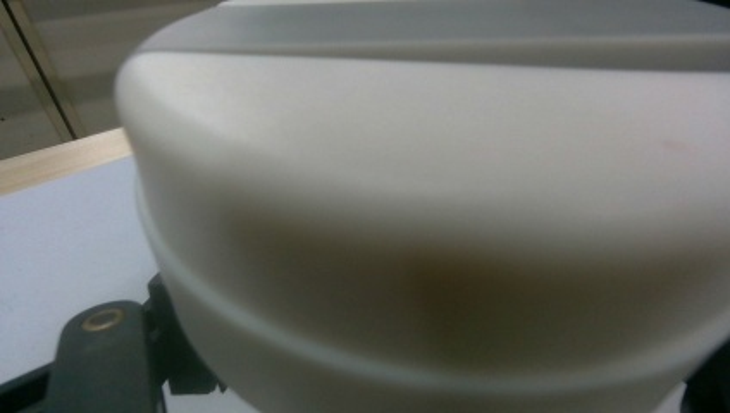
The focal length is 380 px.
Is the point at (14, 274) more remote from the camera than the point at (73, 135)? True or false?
False

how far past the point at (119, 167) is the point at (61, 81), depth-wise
Roughly 831 mm

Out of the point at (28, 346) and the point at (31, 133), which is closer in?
The point at (28, 346)

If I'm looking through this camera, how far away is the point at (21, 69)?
Roughly 995 mm

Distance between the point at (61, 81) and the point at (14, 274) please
Roughly 1219 mm

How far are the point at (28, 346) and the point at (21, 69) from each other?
Roughly 1244 mm

